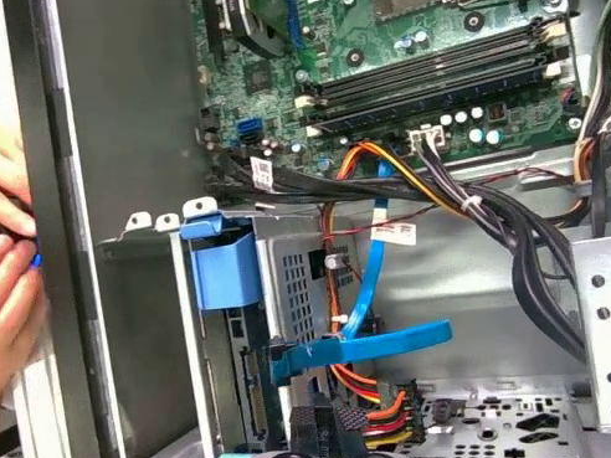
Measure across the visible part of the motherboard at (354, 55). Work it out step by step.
Physical size ≈ 24.9 cm
Opposite edges: (199, 55), (571, 55)
Apparent size = 571 − 199 = 372 px
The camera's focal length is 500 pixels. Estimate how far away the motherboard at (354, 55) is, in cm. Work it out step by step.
Distance from the camera = focal length × physical size ÷ apparent size = 500 × 24.9 ÷ 372 = 33.5 cm
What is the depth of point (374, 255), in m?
0.273
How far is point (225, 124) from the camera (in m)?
0.366
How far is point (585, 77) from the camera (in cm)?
27.7
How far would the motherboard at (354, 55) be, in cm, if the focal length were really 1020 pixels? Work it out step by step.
Distance from the camera = focal length × physical size ÷ apparent size = 1020 × 24.9 ÷ 372 = 68.3 cm
